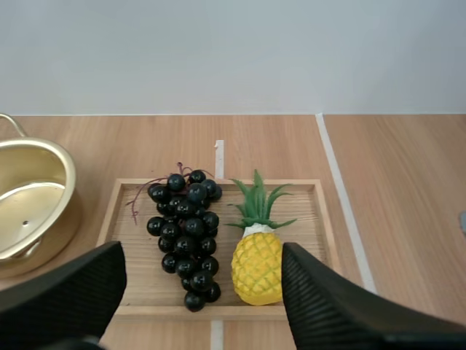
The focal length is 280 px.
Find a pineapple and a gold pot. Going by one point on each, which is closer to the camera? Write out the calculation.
Pineapple: pixel (256, 262), depth ≈ 25.5 cm
Gold pot: pixel (39, 200), depth ≈ 36.1 cm
Comparison: 25.5 < 36.1
Closer to the camera: pineapple
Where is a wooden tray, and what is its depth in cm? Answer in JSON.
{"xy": [154, 294], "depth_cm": 29.1}
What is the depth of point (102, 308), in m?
0.097
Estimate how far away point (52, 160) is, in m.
0.344
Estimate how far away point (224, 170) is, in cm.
40.0
